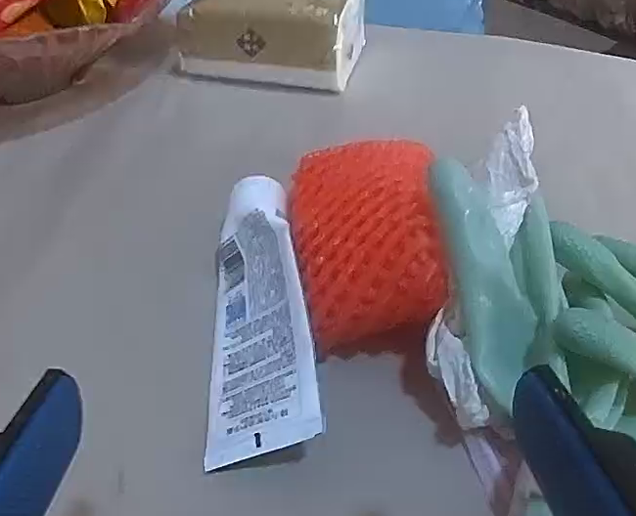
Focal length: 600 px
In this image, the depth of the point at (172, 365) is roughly 22.9 centimetres.
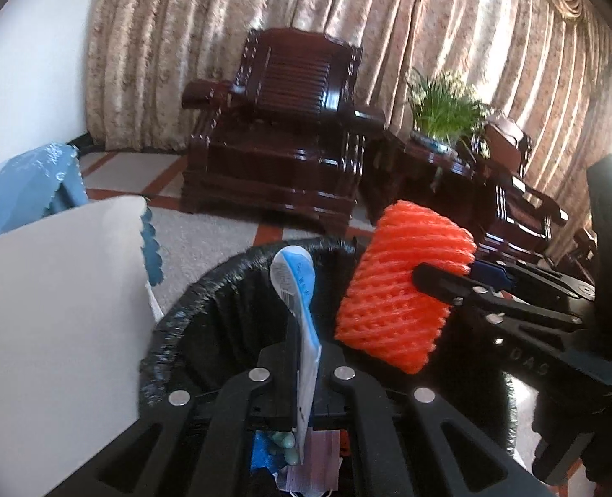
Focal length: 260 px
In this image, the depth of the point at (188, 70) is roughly 132.6 centimetres.
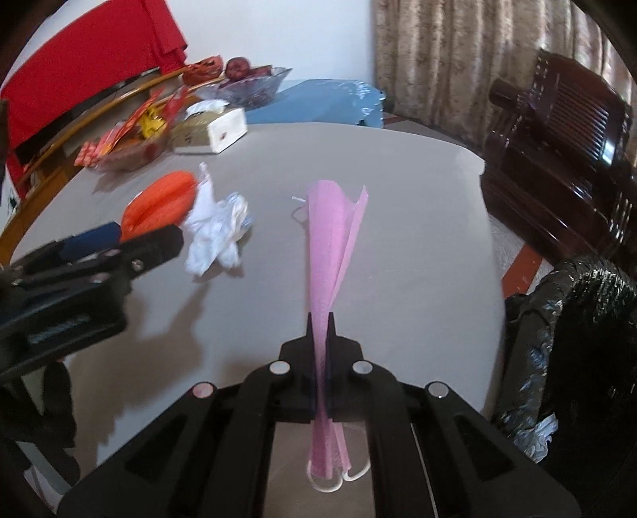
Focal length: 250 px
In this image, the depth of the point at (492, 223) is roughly 89.4 centimetres.
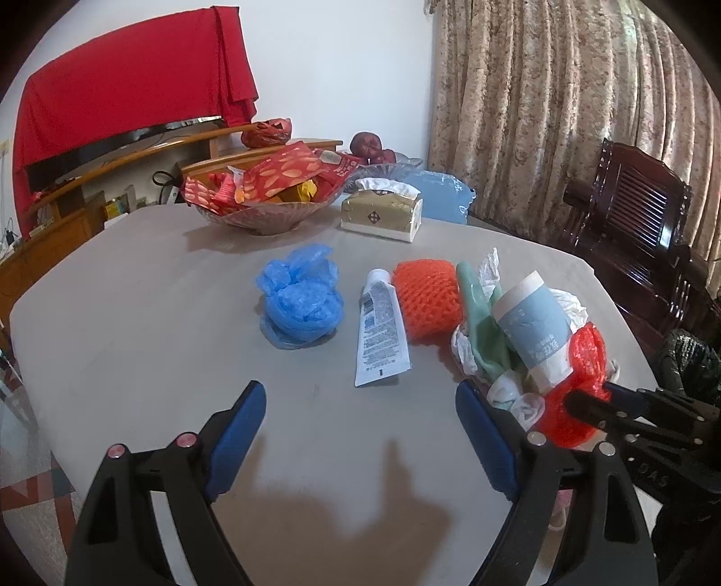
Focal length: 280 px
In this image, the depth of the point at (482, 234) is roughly 46.1 centimetres.
